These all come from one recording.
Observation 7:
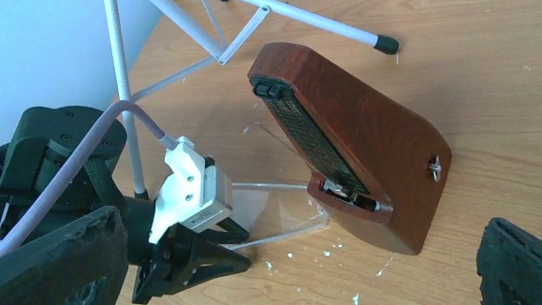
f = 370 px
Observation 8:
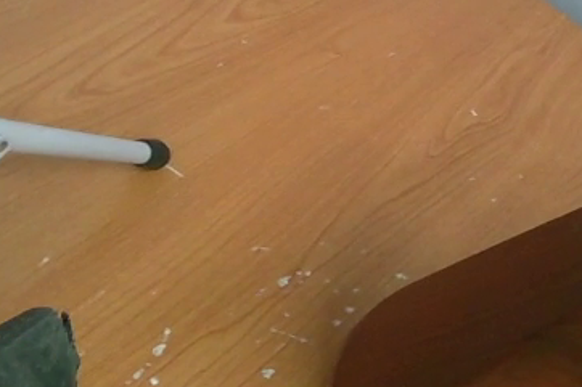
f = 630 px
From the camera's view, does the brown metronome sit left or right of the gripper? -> right
